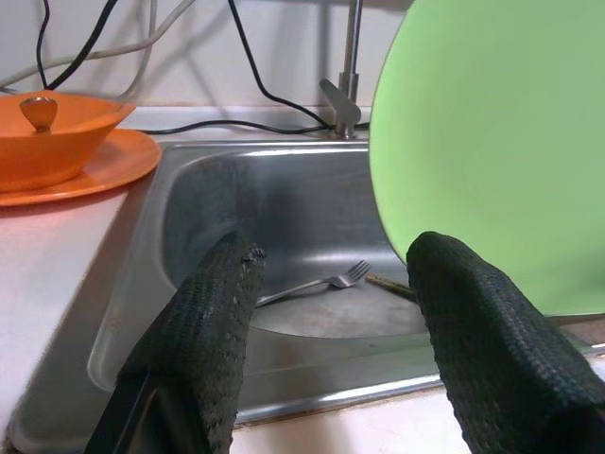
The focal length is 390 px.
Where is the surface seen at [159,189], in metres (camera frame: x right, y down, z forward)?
(-0.137, -0.037, 0.359)

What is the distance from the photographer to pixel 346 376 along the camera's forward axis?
0.161 m

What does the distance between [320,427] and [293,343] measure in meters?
0.043

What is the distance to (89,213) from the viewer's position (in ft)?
0.991

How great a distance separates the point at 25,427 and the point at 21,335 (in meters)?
0.061

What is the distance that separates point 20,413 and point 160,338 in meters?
0.119

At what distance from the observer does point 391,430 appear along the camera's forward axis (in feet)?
0.467

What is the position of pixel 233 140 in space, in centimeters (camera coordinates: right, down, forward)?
(-9.6, -11.9, 51.5)

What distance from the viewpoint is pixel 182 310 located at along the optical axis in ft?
0.224

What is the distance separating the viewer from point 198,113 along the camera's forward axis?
56.3 centimetres

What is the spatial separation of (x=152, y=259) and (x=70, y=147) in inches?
5.28

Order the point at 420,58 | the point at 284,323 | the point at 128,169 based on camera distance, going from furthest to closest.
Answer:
the point at 284,323 → the point at 128,169 → the point at 420,58

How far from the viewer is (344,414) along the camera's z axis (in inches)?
5.78

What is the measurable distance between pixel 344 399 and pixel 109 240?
0.648 ft

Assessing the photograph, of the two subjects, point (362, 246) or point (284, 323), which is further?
point (362, 246)

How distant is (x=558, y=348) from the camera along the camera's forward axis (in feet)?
0.193

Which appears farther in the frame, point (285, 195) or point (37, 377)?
point (285, 195)

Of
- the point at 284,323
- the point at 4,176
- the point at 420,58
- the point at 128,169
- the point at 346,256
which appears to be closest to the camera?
the point at 420,58

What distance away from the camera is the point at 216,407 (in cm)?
6.6

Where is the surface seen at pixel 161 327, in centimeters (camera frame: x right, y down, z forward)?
(-2.5, 1.7, 6.6)

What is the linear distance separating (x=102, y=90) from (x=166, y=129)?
0.098 metres

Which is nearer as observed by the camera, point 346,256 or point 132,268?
point 132,268

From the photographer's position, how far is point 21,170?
0.294 m
